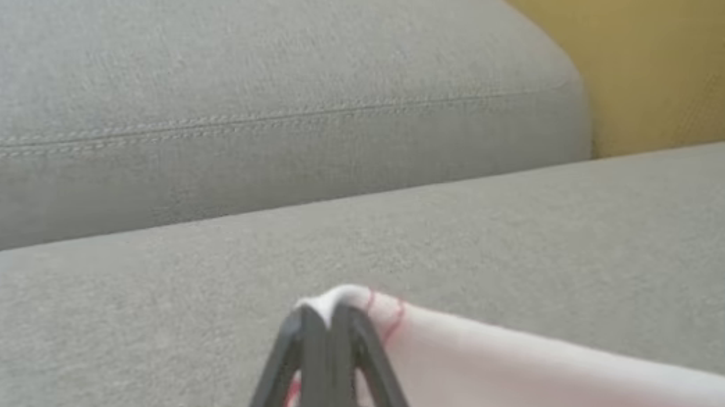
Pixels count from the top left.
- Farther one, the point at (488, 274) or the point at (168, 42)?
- the point at (168, 42)
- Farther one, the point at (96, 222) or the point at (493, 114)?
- the point at (493, 114)
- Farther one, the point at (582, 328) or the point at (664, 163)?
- the point at (664, 163)
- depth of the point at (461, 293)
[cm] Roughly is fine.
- 26 centimeters
